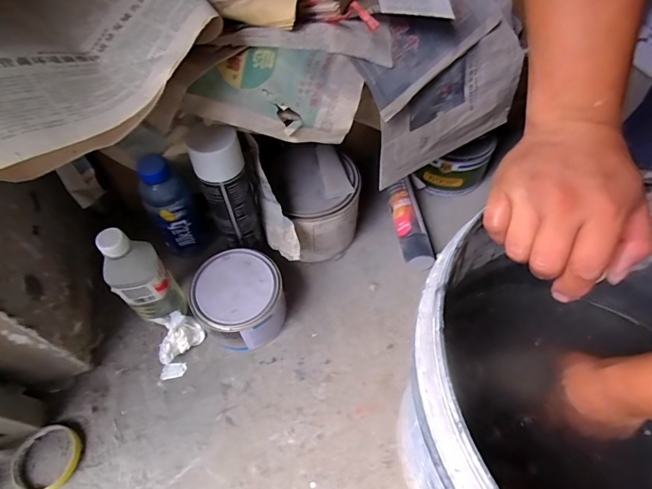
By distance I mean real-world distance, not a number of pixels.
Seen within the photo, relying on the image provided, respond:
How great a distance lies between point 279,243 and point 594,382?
0.430 m

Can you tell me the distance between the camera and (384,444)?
1.780 feet

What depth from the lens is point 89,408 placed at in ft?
1.900

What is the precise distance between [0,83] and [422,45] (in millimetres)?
426

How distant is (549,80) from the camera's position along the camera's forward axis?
27.2cm

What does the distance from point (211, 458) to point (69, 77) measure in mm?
482

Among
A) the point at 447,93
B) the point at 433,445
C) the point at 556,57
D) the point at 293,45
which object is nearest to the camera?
the point at 433,445

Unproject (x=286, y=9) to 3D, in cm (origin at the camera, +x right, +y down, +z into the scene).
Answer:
(-4.0, -23.8, 39.7)

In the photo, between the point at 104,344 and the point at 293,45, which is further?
the point at 104,344

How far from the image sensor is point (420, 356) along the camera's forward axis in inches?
10.25

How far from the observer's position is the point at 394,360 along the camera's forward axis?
604 millimetres

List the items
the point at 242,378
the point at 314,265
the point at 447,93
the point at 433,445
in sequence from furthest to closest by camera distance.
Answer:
the point at 314,265 > the point at 242,378 > the point at 447,93 > the point at 433,445

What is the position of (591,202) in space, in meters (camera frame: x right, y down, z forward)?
(0.167, -0.027, 0.248)

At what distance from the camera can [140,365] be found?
1.995 ft

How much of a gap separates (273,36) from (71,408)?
583mm

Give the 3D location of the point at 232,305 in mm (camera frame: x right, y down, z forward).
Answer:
(-134, 87, 562)

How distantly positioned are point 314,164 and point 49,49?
38.0 centimetres

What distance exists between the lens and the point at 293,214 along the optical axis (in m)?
0.594

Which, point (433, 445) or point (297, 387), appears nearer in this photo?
point (433, 445)

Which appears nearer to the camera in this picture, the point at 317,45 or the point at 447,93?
the point at 317,45

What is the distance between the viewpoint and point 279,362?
0.603m

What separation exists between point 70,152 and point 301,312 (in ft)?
1.359

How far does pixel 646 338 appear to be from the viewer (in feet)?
1.347
